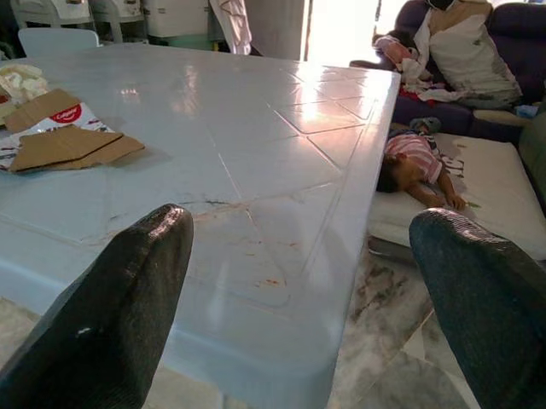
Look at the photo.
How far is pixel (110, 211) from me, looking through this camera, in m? Looks like 0.257 m.
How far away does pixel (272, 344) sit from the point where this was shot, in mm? The depth is 170 mm.
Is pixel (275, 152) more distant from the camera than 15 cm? yes
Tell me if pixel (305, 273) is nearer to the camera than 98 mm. no
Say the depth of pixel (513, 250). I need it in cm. I'd say 7.3 cm.
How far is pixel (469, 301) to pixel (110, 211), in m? 0.245 m or so.
